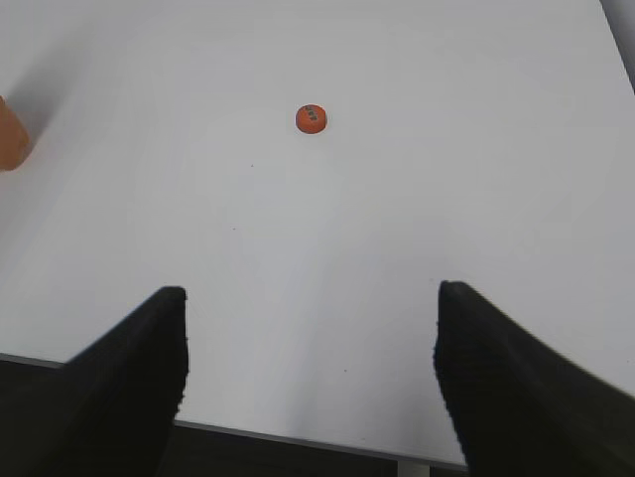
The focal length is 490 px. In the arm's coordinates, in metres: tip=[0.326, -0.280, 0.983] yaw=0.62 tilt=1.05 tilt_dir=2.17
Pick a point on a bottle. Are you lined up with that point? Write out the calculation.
Bottle: at (11, 133)
Where the gripper would land if lowered vertically: (295, 473)
Error right in the image ≈ -0.250 m
Error up in the image ≈ 0.266 m
Image right, in the arm's axes = (cos(yaw), sin(yaw)) = (cos(0.62), sin(0.62)) = (0.814, 0.581)
Image up, in the arm's axes = (-sin(yaw), cos(yaw)) = (-0.581, 0.814)
Move = error right × image right + error up × image up = -0.250 × (0.814, 0.581) + 0.266 × (-0.581, 0.814) = (-0.358, 0.071) m
New position = tip + move = (0.326, -0.280) + (-0.358, 0.071) = (-0.032, -0.209) m
Distance to move = √((-0.358)² + 0.071²) = 0.365 m
Lined up (within 0.02 m)? 0.365 ≥ 0.02, so no
